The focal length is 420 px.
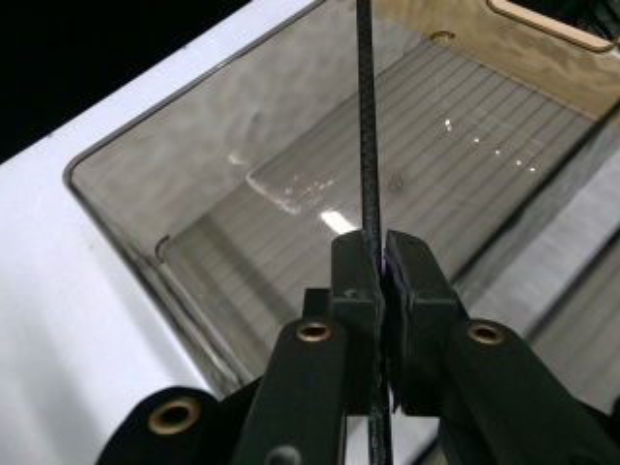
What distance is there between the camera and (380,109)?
274mm

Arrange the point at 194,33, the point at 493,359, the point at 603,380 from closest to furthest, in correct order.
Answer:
the point at 493,359, the point at 603,380, the point at 194,33

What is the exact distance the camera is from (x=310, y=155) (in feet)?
0.871

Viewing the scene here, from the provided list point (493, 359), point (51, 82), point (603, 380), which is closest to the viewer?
point (493, 359)

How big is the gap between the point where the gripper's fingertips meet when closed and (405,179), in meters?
0.144

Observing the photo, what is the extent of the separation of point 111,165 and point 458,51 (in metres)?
0.235

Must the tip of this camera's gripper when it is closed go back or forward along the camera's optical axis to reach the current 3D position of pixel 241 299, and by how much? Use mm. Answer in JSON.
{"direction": "forward", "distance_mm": 116}

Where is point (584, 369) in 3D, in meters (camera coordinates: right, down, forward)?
(0.119, 0.060, 0.176)

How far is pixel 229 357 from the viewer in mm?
214

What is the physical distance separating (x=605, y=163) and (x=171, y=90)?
0.975 ft

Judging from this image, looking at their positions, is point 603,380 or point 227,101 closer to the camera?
point 603,380

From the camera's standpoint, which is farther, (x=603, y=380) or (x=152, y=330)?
(x=152, y=330)

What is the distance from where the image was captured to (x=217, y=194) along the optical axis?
26.0cm

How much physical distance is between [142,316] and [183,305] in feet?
0.079

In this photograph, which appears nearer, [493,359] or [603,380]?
[493,359]

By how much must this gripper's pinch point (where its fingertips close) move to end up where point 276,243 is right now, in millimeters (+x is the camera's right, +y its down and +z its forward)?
(-34, -1, 128)

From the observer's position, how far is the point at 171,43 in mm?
385

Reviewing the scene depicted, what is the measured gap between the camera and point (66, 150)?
31.8 cm

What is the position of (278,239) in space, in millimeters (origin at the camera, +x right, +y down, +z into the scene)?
(-18, 4, 241)

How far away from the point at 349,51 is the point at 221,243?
5.60 inches

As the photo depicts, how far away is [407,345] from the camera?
0.073 m

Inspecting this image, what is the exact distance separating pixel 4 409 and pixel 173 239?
120 millimetres

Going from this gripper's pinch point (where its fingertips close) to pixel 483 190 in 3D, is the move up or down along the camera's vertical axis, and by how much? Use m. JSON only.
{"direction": "up", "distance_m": 0.030}

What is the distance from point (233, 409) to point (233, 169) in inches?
8.17

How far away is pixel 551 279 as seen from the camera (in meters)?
0.197

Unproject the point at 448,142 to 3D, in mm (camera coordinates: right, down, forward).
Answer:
(84, -55, 252)

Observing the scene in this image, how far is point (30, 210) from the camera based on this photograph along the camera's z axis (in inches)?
11.58
